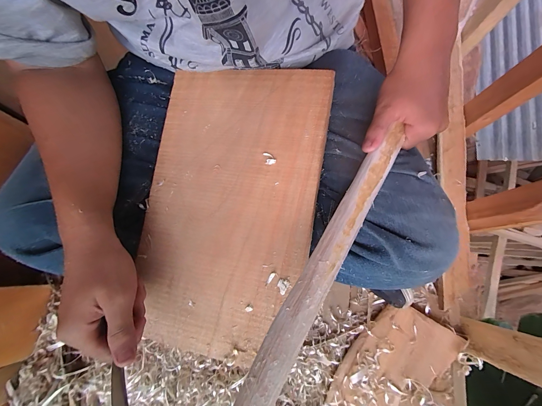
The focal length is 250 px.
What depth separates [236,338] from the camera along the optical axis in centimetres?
25.8

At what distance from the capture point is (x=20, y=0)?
20.8 centimetres

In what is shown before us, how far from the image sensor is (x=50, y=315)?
401 mm

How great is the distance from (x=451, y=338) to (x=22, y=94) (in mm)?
663

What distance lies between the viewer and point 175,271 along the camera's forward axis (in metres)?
0.283

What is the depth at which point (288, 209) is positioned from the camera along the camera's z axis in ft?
0.865

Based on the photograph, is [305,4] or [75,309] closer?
[75,309]

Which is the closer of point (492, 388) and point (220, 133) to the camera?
point (220, 133)

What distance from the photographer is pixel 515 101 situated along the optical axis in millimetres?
412

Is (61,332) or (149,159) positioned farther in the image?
(149,159)

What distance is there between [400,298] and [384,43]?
511mm

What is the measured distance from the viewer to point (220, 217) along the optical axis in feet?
0.915

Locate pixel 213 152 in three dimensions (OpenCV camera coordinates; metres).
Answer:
(-0.068, -0.059, 0.293)

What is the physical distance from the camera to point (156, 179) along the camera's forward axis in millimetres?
308

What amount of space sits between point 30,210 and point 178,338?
21.1 cm

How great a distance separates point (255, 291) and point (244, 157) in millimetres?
146

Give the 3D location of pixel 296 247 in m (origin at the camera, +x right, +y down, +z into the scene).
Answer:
(0.026, 0.046, 0.257)

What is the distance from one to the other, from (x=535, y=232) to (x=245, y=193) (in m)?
1.928

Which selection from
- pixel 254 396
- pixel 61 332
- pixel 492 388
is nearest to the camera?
pixel 254 396

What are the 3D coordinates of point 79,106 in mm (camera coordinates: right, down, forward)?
(-214, -108, 279)

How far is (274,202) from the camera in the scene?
0.268 meters

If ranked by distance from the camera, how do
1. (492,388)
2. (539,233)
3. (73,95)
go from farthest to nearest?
(539,233) > (492,388) > (73,95)

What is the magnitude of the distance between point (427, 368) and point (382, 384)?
78 millimetres
